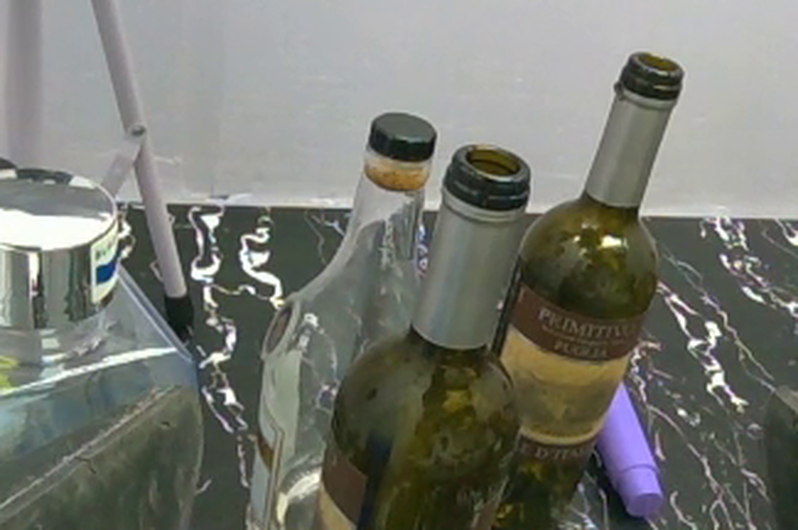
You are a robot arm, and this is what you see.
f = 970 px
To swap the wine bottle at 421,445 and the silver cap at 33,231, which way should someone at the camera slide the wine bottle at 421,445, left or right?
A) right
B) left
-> B) left
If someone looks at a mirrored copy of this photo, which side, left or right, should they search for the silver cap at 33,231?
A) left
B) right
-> B) right
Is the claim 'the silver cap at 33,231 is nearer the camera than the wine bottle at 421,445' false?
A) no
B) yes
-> A) no
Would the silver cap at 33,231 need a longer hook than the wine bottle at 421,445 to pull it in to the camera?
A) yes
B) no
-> B) no
